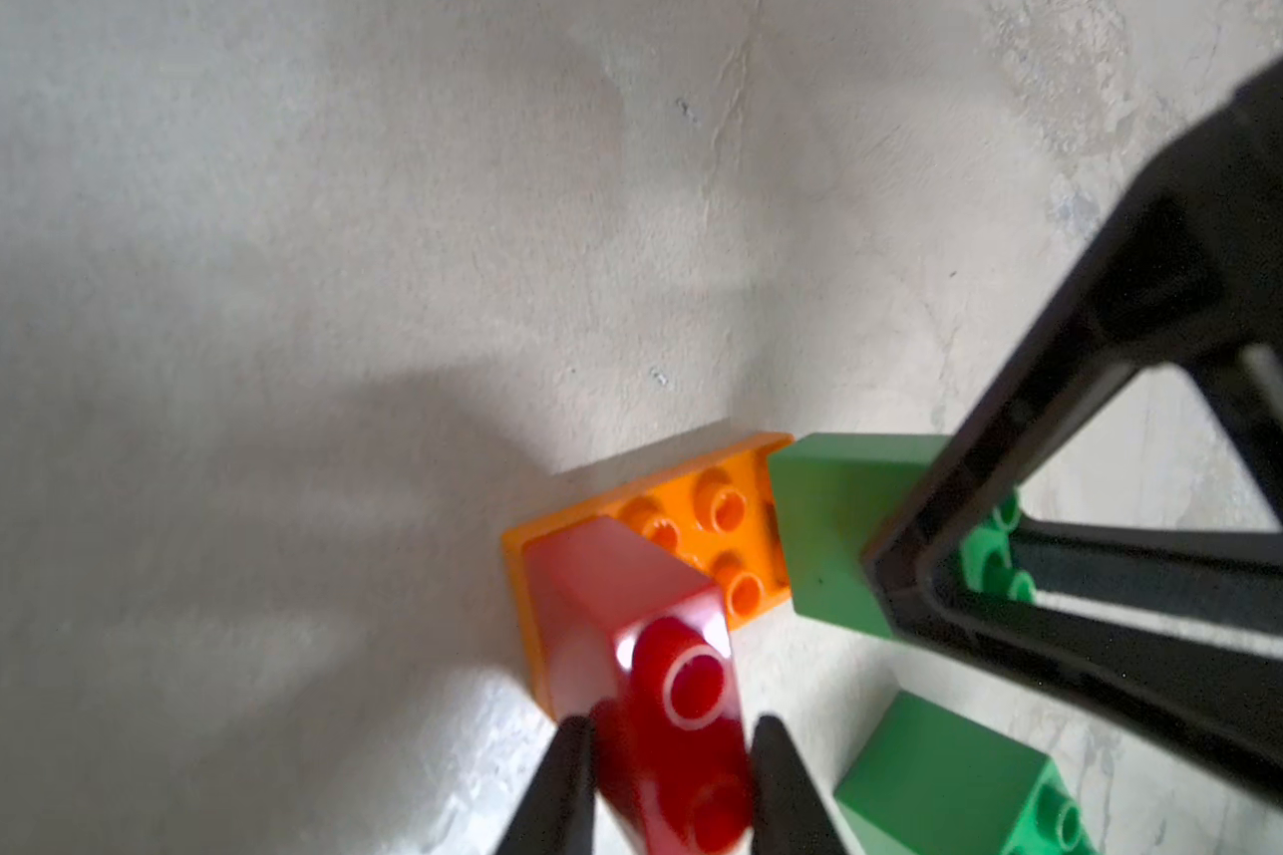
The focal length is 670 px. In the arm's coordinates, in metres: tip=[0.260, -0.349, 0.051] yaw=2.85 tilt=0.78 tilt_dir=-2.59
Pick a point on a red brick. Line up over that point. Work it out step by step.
Red brick: pixel (634, 621)
Where the gripper would land: (679, 752)
Gap right in the image ≈ -0.012 m
Gap up in the image ≈ 0.020 m
Image right, in the arm's axes = (cos(yaw), sin(yaw)) = (cos(2.85), sin(2.85)) = (-0.958, 0.287)
Image up, in the arm's axes = (-sin(yaw), cos(yaw)) = (-0.287, -0.958)
Move = gap right · image right + gap up · image up = -0.012 · (-0.958, 0.287) + 0.020 · (-0.287, -0.958) = (0.006, -0.023) m
Target = tip + move = (0.260, -0.349) + (0.006, -0.023) = (0.266, -0.372) m
Length of the move = √(0.006² + (-0.023)²) = 0.024 m
Lined up already (within 0.02 m)? 0.024 ≥ 0.02, so no
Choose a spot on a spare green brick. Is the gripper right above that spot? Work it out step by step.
Spare green brick: pixel (955, 809)
Where the gripper would land: (679, 752)
Gap right in the image ≈ 0.072 m
Gap up in the image ≈ -0.030 m
Image right, in the arm's axes = (cos(yaw), sin(yaw)) = (cos(2.85), sin(2.85)) = (-0.958, 0.287)
Image up, in the arm's axes = (-sin(yaw), cos(yaw)) = (-0.287, -0.958)
Move = gap right · image right + gap up · image up = 0.072 · (-0.958, 0.287) + (-0.030) · (-0.287, -0.958) = (-0.060, 0.049) m
Target = tip + move = (0.260, -0.349) + (-0.060, 0.049) = (0.200, -0.300) m
Length of the move = √((-0.060)² + 0.049²) = 0.077 m
Lined up (within 0.02 m)? 0.077 ≥ 0.02, so no
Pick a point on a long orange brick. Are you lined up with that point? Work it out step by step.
Long orange brick: pixel (712, 507)
Where the gripper would land: (679, 752)
Gap right in the image ≈ 0.021 m
Gap up in the image ≈ 0.029 m
Image right, in the arm's axes = (cos(yaw), sin(yaw)) = (cos(2.85), sin(2.85)) = (-0.958, 0.287)
Image up, in the arm's axes = (-sin(yaw), cos(yaw)) = (-0.287, -0.958)
Move = gap right · image right + gap up · image up = 0.021 · (-0.958, 0.287) + 0.029 · (-0.287, -0.958) = (-0.028, -0.022) m
Target = tip + move = (0.260, -0.349) + (-0.028, -0.022) = (0.232, -0.371) m
Length of the move = √((-0.028)² + (-0.022)²) = 0.036 m
Lined up (within 0.02 m)? 0.036 ≥ 0.02, so no
